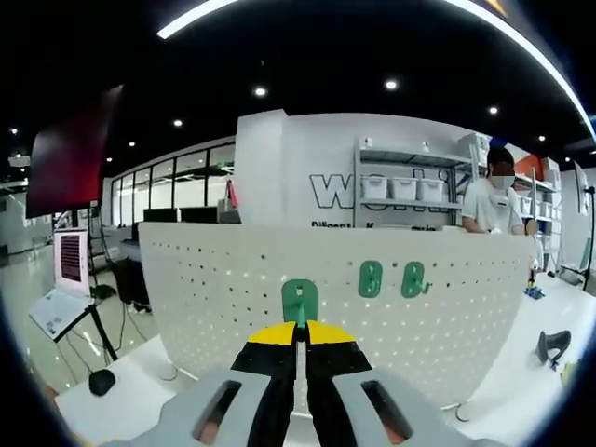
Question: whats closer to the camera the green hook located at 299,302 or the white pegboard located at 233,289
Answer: The green hook

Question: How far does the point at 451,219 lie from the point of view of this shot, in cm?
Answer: ~218.2 centimetres

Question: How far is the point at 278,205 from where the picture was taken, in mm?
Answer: ~2500 millimetres

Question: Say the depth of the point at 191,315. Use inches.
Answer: ~11.1 inches

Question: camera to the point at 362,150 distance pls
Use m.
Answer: ~1.891 metres

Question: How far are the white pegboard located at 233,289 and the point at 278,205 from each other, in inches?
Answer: ~90.2 inches

